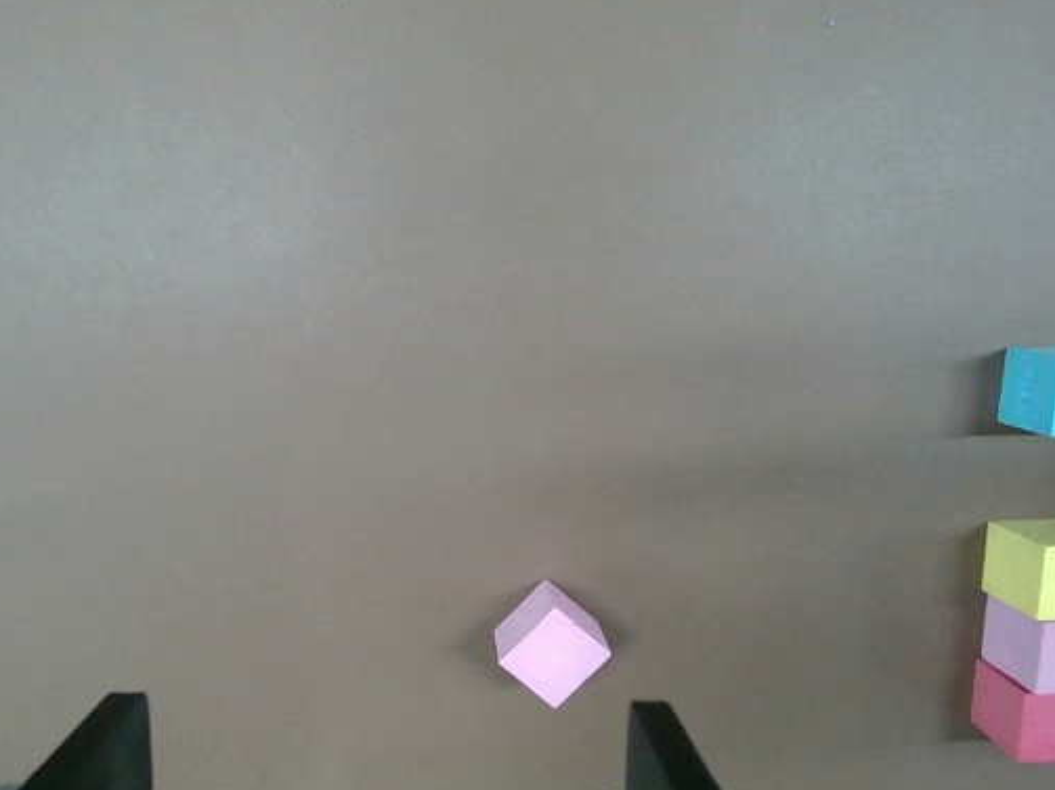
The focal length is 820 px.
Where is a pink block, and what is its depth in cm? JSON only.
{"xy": [548, 642], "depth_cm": 61.3}
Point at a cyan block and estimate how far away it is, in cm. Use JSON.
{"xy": [1051, 397], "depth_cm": 57.4}
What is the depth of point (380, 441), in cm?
64.8
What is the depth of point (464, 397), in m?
0.640
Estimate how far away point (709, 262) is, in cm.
61.7
